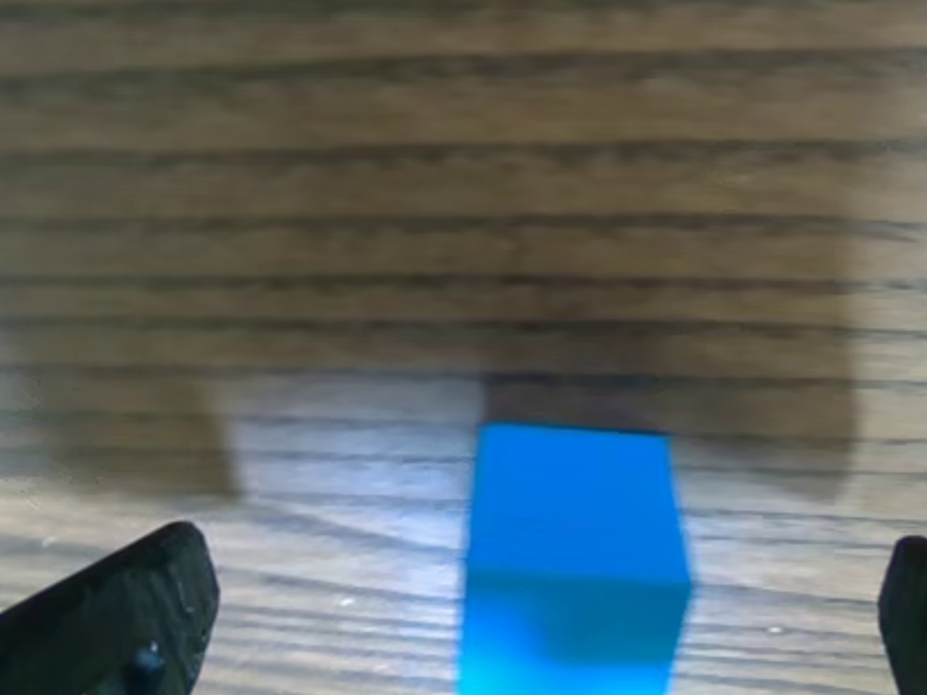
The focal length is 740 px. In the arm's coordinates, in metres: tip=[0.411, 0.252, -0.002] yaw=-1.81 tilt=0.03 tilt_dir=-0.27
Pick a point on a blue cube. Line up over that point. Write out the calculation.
Blue cube: pixel (574, 572)
Where the gripper would land: (545, 573)
Offset right in the picture: about 0.003 m
Offset up in the picture: about 0.012 m
Picture right, in the arm's axes = (cos(yaw), sin(yaw)) = (cos(-1.81), sin(-1.81)) = (-0.237, -0.972)
Picture up, in the arm's axes = (-sin(yaw), cos(yaw)) = (0.972, -0.237)
Move = offset right * picture right + offset up * picture up = 0.003 * (-0.237, -0.972) + 0.012 * (0.972, -0.237) = (0.011, -0.006) m
Goal = tip + move = (0.411, 0.252) + (0.011, -0.006) = (0.422, 0.246) m
Distance to move = sqrt(0.011^2 + (-0.006)^2) = 0.013 m
Lined up before the move (within 0.02 m)? 0.013 < 0.02, so yes
